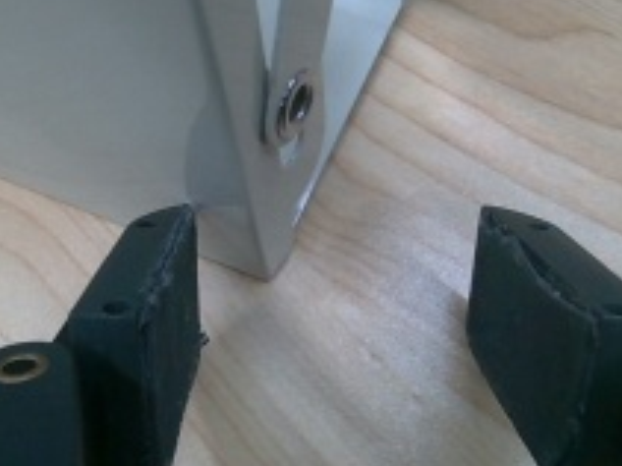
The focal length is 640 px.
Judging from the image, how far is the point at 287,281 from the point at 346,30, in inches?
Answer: ~2.4 inches
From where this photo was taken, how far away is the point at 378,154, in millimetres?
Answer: ~130 millimetres
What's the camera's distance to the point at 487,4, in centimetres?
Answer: ~15.0 centimetres
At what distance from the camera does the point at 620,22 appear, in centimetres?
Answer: ~14.4 centimetres
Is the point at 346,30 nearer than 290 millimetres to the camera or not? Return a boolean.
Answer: True
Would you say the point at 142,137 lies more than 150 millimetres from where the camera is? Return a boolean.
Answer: False
